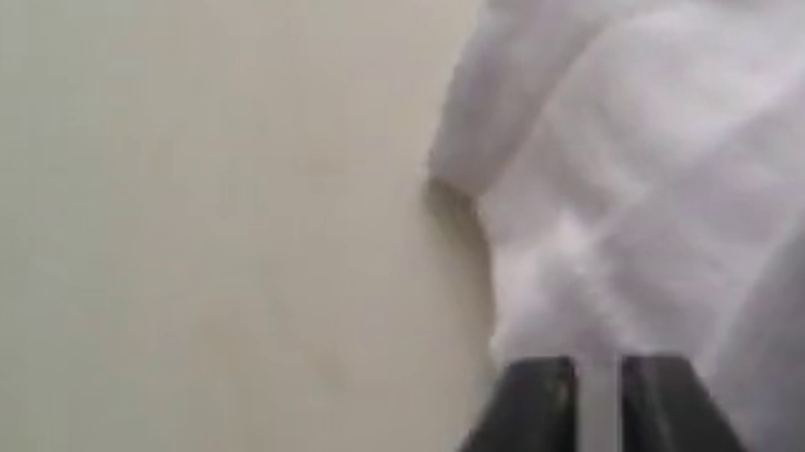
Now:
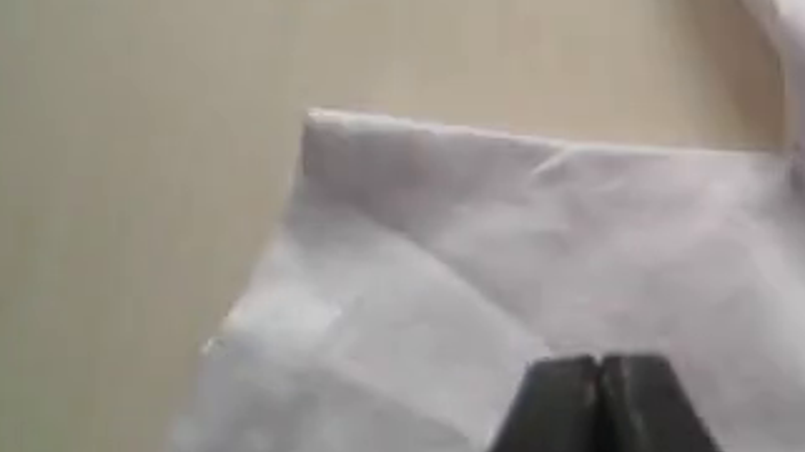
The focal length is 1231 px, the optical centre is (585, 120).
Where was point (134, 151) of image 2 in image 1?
out of view
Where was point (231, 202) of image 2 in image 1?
out of view
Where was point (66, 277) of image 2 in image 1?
out of view
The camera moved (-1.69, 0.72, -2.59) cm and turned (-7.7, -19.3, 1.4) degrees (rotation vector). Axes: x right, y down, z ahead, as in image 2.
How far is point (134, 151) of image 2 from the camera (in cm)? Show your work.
Match in image 1: out of view, so can't triangulate
Depth by eye ≈ 23.8 cm
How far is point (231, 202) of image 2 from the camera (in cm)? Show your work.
Match in image 1: out of view, so can't triangulate
Depth by eye ≈ 22.9 cm
